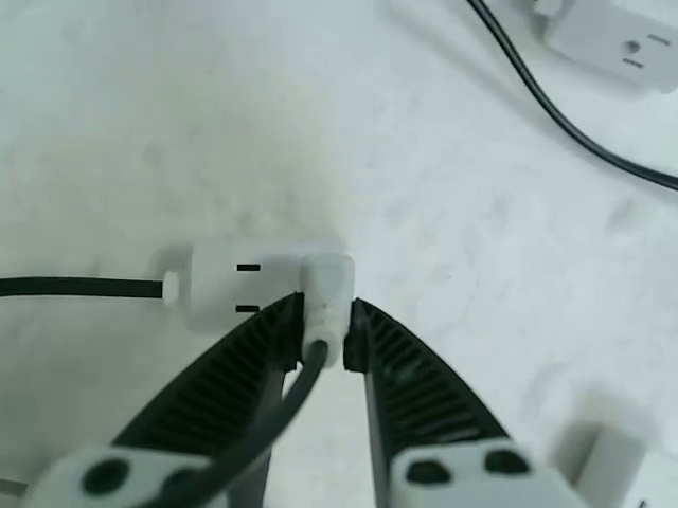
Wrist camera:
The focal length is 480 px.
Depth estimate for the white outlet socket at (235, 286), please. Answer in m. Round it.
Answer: About 0.16 m.
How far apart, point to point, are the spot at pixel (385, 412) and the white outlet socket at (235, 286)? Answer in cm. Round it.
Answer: I get 8 cm.
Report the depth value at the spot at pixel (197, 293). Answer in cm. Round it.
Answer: Estimated at 16 cm.
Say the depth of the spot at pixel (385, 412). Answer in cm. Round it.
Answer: About 9 cm from the camera.
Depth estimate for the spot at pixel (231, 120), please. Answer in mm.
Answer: Looks like 171 mm.
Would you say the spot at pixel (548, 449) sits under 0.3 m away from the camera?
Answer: Yes.
